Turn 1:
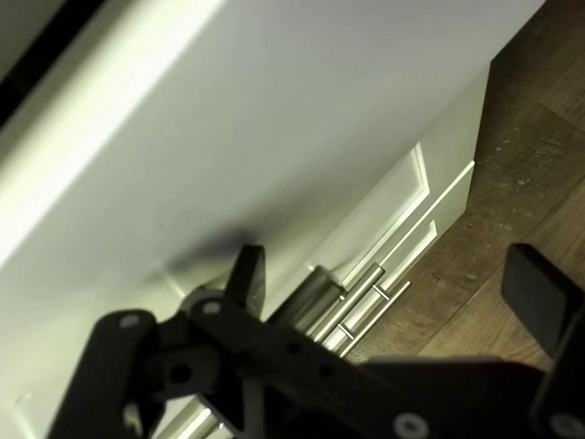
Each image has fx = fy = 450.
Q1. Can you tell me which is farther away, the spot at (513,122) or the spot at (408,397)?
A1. spot at (513,122)

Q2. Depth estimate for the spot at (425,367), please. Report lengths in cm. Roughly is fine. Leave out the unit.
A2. 9

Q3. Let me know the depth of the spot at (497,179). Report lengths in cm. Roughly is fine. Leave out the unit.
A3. 88

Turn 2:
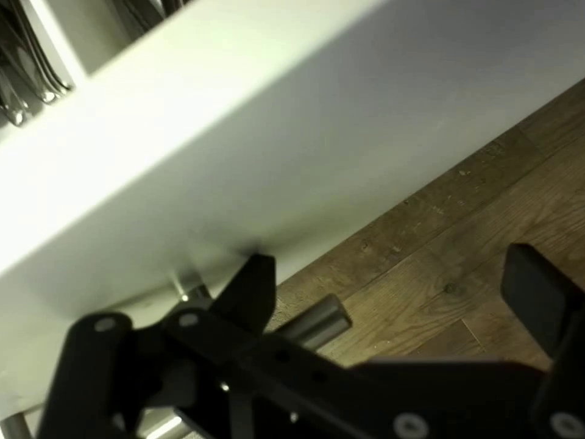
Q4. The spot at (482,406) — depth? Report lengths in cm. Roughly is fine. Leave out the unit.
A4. 8

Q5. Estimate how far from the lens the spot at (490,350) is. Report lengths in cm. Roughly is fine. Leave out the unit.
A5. 84

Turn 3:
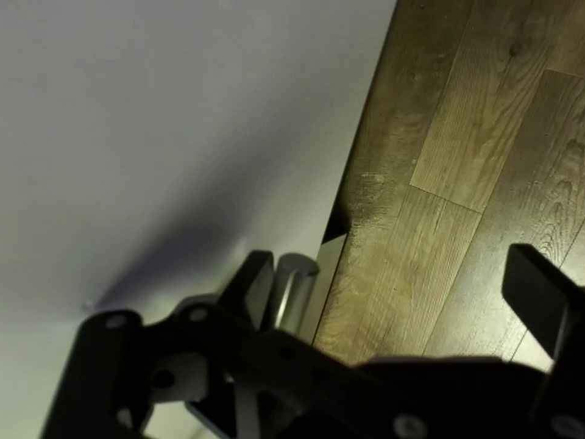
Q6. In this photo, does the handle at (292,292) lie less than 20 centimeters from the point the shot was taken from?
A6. Yes

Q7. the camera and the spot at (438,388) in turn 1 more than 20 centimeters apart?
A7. No

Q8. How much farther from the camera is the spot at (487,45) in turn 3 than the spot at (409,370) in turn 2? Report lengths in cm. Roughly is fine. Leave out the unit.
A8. 71

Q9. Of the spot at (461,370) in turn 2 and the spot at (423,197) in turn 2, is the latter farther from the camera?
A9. Yes

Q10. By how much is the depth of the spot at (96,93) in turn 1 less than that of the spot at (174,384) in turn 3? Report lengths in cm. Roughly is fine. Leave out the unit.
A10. 3

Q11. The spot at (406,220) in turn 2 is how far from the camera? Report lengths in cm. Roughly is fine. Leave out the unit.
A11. 93

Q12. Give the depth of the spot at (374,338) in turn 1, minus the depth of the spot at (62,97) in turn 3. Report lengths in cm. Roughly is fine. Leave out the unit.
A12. 82

